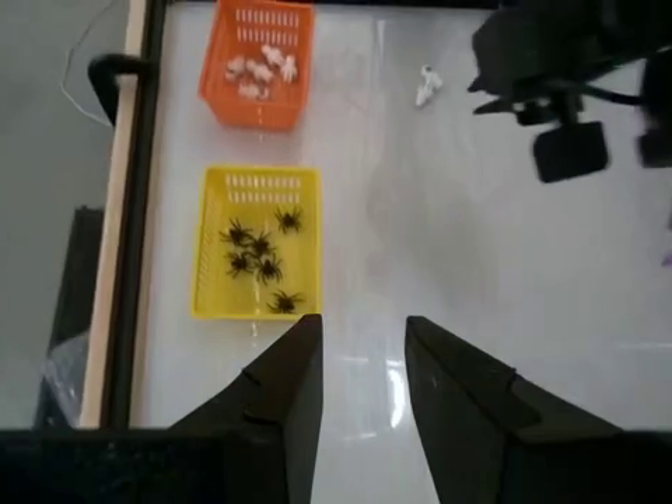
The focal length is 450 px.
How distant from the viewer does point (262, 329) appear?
438mm

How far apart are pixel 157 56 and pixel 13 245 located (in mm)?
1037

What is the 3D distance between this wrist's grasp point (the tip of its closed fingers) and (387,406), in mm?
341

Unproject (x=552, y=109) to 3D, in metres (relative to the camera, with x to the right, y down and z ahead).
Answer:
(0.160, -0.106, 0.340)

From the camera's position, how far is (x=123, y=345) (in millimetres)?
410

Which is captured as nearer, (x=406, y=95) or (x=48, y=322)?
(x=406, y=95)

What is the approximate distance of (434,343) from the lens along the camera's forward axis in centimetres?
8.9

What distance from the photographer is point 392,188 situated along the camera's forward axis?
0.512 m

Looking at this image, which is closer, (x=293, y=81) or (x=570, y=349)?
(x=570, y=349)

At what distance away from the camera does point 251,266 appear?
455 millimetres

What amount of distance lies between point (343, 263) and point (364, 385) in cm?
12.4

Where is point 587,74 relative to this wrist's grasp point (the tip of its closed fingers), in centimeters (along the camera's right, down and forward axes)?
(15.9, -13.7, 19.3)

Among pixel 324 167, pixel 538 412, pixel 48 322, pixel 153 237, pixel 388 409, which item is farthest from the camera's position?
pixel 48 322

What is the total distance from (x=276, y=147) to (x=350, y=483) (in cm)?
35.4

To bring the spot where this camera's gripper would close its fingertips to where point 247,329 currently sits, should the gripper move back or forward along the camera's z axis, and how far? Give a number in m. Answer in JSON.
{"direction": "forward", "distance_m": 0.326}

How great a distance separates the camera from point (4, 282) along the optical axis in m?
1.218

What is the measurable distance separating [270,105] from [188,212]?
14.1 cm

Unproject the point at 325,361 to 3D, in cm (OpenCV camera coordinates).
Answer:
(-1.0, 10.5, 43.3)

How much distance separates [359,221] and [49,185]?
1.233m

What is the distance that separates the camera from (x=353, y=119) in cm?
54.2

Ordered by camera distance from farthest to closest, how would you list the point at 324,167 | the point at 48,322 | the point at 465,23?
the point at 48,322 → the point at 465,23 → the point at 324,167

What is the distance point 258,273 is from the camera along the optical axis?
1.488 feet

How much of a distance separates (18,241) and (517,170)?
1.335 metres

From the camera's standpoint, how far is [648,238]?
1.713ft

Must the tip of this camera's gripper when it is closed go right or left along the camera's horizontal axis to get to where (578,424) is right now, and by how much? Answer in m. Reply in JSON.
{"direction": "right", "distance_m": 0.025}

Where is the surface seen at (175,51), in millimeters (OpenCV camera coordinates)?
(-198, -248, 553)

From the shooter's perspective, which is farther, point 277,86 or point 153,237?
point 277,86
